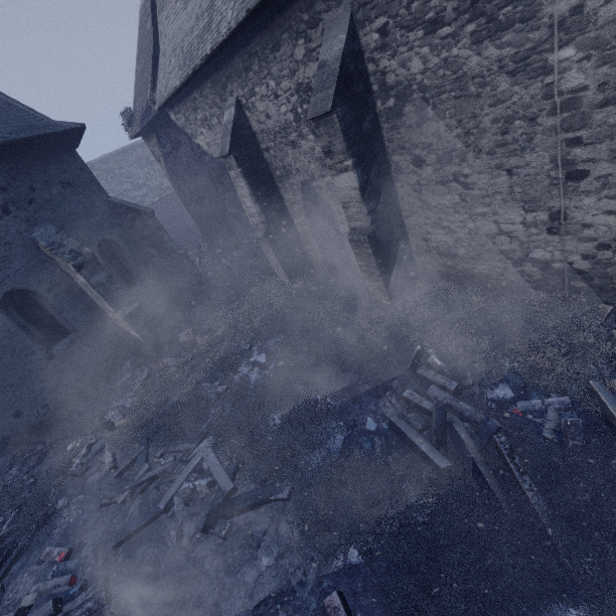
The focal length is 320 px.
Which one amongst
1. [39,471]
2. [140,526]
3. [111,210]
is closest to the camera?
[140,526]

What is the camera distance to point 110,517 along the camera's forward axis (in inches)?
257

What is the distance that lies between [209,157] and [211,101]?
2.41m

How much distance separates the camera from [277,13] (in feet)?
21.1

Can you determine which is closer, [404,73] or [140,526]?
[404,73]

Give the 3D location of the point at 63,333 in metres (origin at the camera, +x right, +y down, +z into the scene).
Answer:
(-7.52, 0.79, 9.93)

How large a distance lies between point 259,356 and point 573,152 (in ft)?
24.9

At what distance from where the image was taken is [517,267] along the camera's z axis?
246 inches

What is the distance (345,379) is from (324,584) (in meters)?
3.50

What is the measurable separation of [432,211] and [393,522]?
569 centimetres

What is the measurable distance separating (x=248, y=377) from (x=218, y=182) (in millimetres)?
8170

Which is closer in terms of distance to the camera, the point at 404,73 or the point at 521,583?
the point at 521,583

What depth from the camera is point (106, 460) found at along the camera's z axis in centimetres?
795

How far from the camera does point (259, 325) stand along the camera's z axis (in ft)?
31.2

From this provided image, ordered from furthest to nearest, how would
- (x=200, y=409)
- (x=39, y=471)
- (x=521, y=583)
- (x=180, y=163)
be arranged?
(x=180, y=163) → (x=39, y=471) → (x=200, y=409) → (x=521, y=583)

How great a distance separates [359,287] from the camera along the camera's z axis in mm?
9440

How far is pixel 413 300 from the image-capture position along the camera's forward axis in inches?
303

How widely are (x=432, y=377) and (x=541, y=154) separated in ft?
12.9

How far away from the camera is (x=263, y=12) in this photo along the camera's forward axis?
21.7 feet

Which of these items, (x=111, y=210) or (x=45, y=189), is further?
(x=111, y=210)

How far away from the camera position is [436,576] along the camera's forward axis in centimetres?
362

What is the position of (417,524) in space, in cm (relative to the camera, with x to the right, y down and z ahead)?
(138, 273, 409)

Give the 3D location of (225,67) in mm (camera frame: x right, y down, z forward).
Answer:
(-2151, -6296, 8385)
